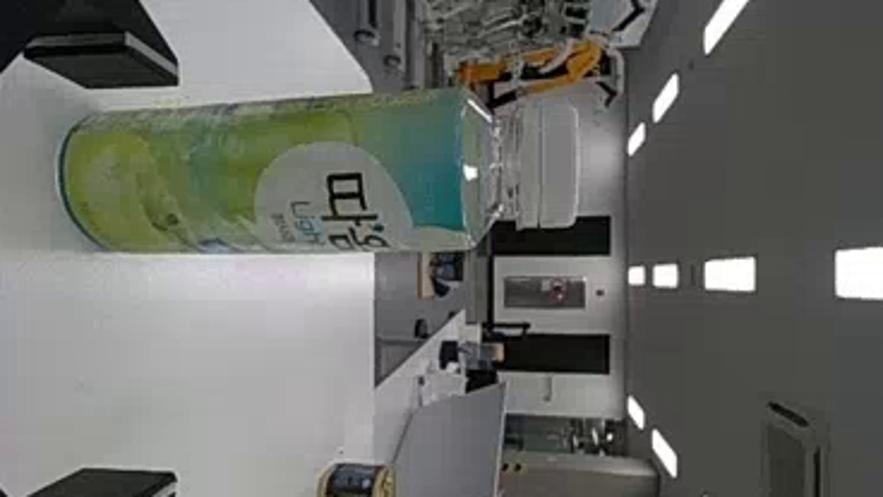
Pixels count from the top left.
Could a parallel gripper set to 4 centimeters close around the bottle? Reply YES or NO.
NO

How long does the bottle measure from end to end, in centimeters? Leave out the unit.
16.6

